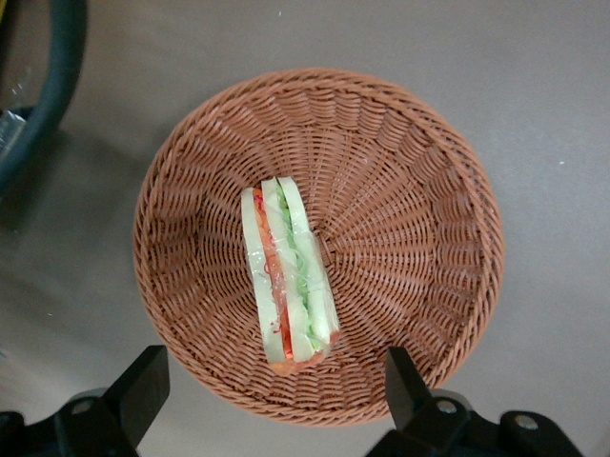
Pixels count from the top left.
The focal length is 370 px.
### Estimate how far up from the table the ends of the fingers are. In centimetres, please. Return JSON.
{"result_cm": 18.7}

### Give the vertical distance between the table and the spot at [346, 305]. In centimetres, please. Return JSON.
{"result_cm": 1.7}

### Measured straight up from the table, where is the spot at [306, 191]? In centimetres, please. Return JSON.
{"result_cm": 1.7}

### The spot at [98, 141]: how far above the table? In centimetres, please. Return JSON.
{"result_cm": 0.0}

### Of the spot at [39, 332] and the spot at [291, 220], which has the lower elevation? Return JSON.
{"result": "spot at [39, 332]"}

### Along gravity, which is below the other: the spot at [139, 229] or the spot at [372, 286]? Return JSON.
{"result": "spot at [372, 286]"}

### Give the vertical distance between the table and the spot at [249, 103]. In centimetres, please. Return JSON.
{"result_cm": 4.9}

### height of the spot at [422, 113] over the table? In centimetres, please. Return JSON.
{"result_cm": 5.5}

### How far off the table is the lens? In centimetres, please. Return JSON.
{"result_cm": 33.4}

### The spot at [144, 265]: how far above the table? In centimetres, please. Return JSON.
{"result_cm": 5.6}

